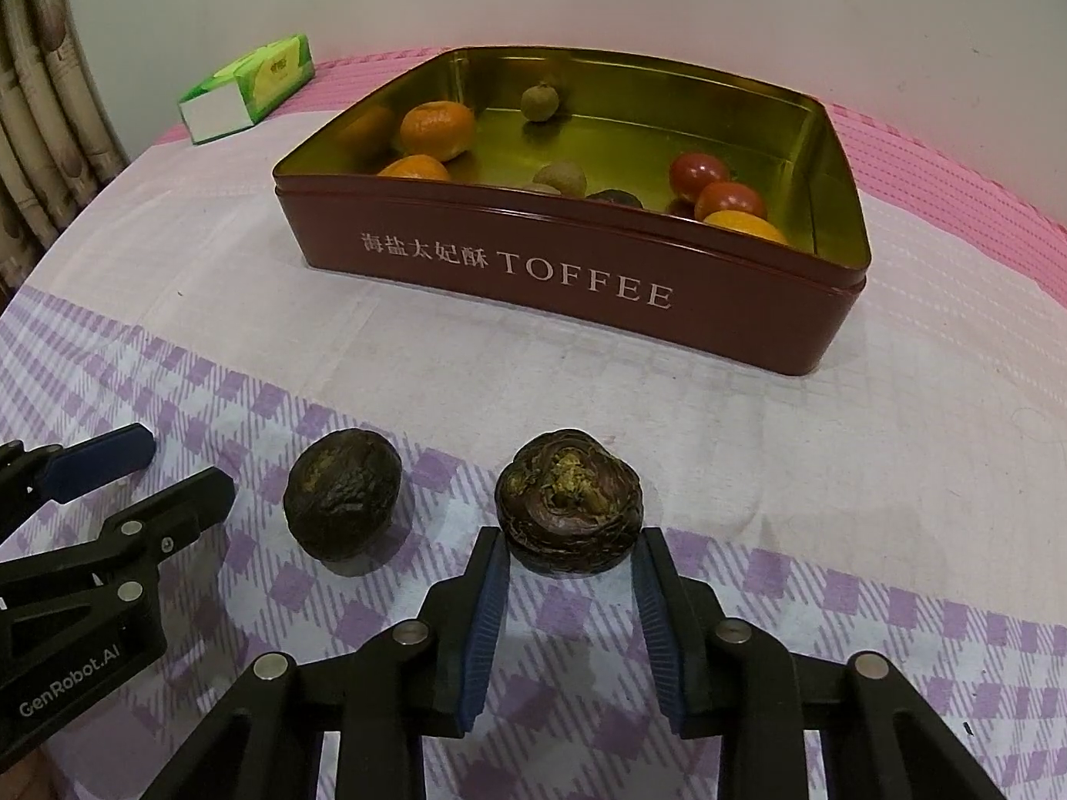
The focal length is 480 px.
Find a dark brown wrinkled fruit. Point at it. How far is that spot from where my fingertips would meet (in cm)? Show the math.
Where the fingertips would meet: at (574, 552), depth ≈ 12.9 cm
Dark brown wrinkled fruit: at (570, 509), depth ≈ 11.2 cm
Ahead = object depth - fingertip depth = 11.2 - 12.9 = -1.7 cm
Right of the fingertips ≈ -0.1 cm
Down from the fingertips ≈ -1.6 cm
Distance = sqrt(ahead^2 + right^2 + down^2) = sqrt((-1.7)^2 + (-0.1)^2 + (-1.6)^2) = 2.3 cm
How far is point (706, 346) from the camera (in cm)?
16.2
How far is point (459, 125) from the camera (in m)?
0.216
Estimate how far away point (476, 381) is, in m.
0.158
